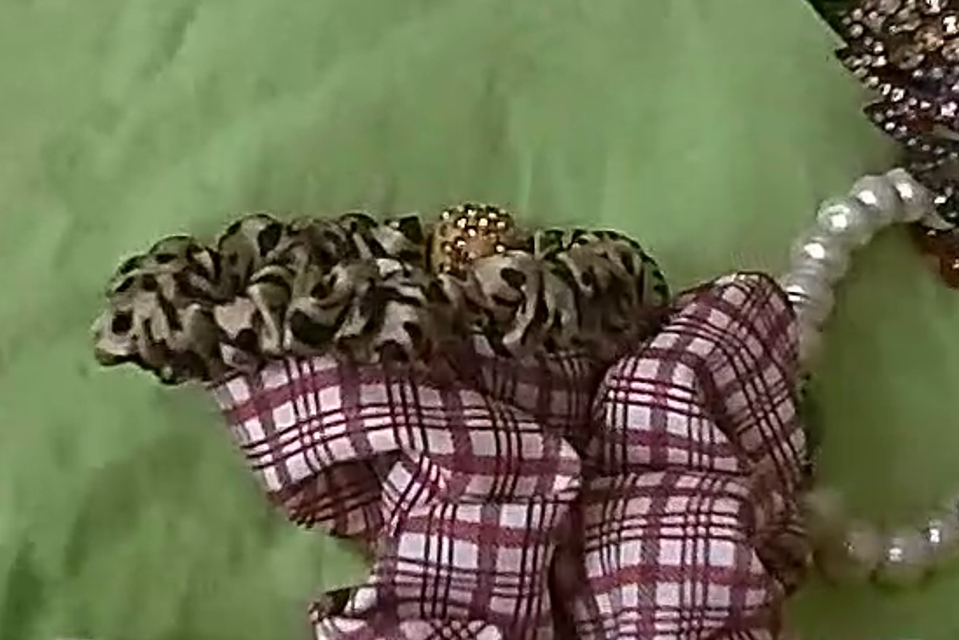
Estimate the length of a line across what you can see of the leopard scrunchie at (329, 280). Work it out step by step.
Physical span ≈ 6.4 cm
Edges: (106, 295), (673, 303)
Apparent span = √((673 - 106)² + (303 - 295)²) = 567 px
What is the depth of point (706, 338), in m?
0.119
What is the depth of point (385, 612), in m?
0.104
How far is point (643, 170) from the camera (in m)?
0.164
